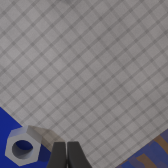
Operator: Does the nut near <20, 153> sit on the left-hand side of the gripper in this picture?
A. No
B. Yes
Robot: B
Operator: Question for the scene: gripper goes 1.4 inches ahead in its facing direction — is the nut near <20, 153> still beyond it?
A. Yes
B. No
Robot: A
